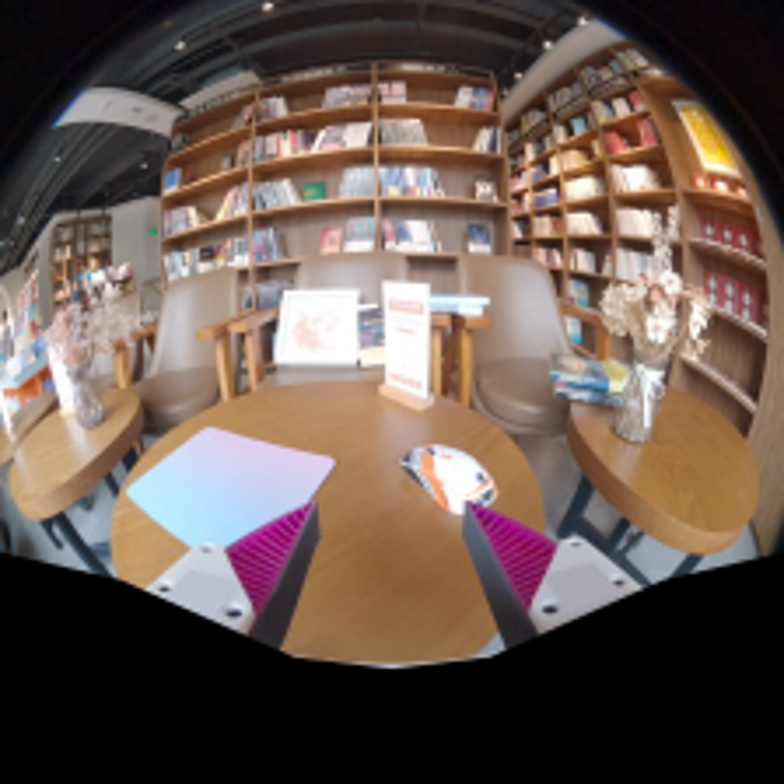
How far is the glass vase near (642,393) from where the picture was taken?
359 mm
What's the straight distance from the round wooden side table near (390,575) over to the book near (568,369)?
553 mm
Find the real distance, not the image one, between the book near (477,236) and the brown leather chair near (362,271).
1184 mm
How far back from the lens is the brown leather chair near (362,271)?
1093 mm
